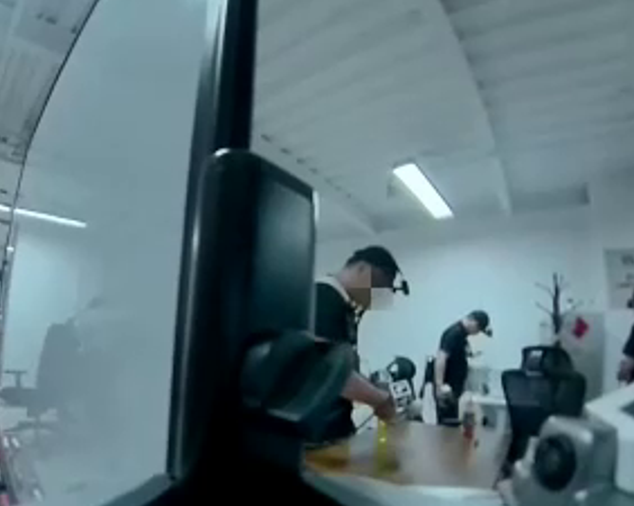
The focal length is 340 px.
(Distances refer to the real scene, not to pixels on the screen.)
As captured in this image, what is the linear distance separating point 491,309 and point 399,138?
5.975 feet

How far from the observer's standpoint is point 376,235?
4197 mm

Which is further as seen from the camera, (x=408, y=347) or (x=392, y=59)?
(x=408, y=347)

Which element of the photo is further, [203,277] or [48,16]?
[48,16]

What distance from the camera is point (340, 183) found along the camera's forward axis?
138.21 inches

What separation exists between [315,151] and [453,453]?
97.94 inches

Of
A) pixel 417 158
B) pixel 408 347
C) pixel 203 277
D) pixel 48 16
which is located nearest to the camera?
pixel 203 277

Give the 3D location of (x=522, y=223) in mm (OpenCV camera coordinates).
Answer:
(2077, -336, 3428)

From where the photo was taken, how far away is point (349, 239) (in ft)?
13.823

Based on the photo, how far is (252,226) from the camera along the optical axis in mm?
86

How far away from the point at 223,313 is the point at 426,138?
116.00 inches

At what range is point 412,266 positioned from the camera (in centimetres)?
383.3

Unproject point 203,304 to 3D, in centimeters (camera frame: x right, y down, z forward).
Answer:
(-2.7, 1.2, 7.7)

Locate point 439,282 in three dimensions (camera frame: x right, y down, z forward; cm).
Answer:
(128.3, 28.0, 363.5)

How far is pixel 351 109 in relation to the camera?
7.984 ft

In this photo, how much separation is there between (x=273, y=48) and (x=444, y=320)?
9.368 feet

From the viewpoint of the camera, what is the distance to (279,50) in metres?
1.902

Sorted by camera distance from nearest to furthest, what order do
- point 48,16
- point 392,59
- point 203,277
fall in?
point 203,277
point 48,16
point 392,59

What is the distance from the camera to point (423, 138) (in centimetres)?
274.7

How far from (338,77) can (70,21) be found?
5.217 feet

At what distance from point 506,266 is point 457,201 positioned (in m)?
0.853

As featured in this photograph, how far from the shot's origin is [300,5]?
161.3 centimetres
